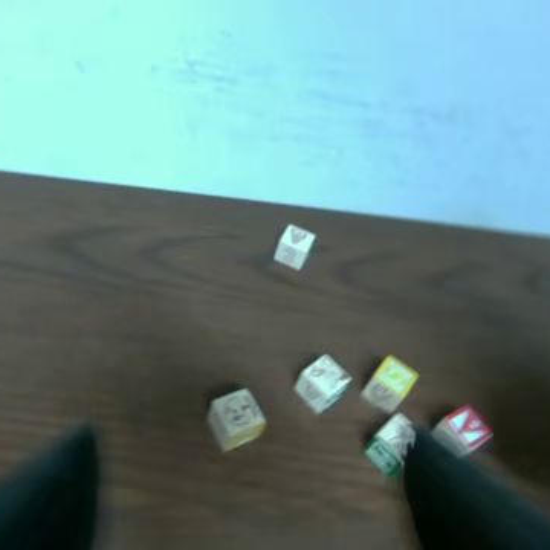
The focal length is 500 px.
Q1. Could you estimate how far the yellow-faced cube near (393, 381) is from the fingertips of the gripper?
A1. Around 0.343m.

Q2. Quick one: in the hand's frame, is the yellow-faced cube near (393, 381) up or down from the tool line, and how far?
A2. Down by 0.188m.

